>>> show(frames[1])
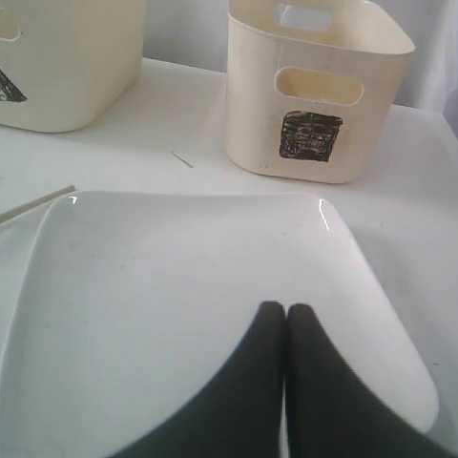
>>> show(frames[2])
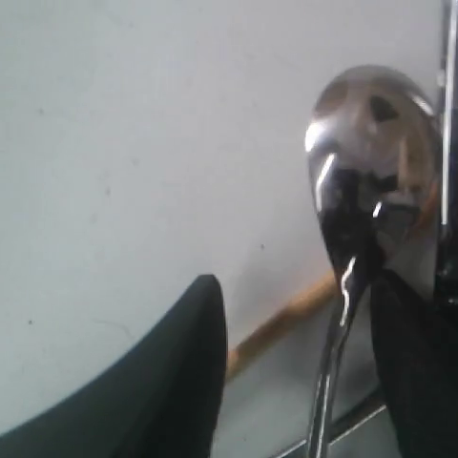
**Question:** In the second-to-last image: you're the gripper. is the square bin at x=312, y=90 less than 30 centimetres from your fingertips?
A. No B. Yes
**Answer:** A.

